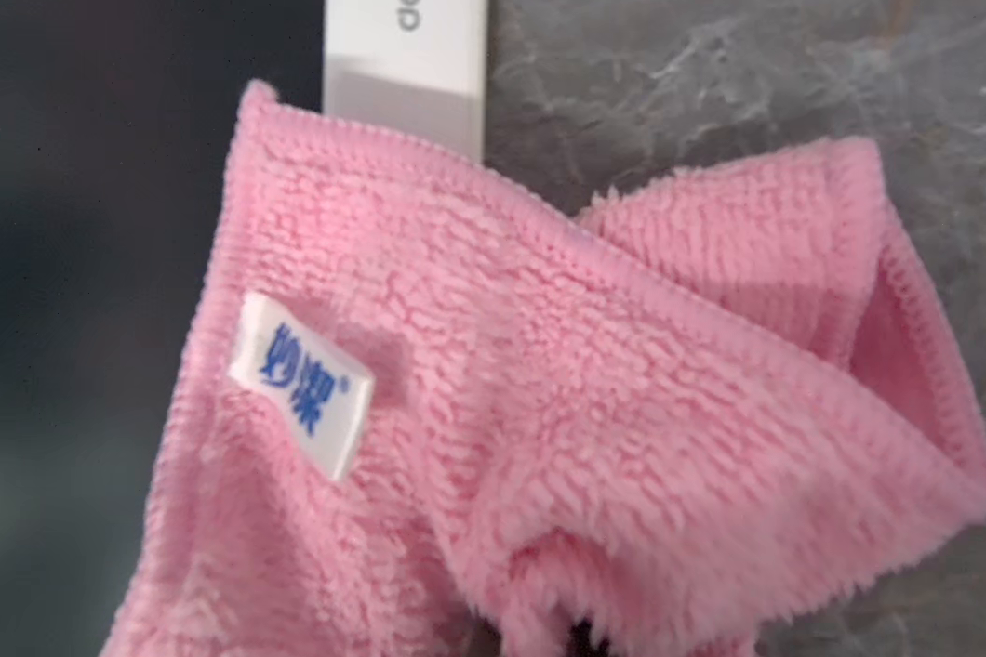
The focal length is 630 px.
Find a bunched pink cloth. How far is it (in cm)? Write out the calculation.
Location: (530, 382)
Edge pixels: (153, 477), (934, 550)
Size in pixels = sqrt((934 - 153)**2 + (550 - 477)**2) = 784 px
Physical size ~ 11.2 cm
Distance from the camera = focal length * physical size / size in pixels = 630 * 11.2 / 784 = 9.0 cm
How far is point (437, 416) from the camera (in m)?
0.088
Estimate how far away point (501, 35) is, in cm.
10.9
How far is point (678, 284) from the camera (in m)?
0.092
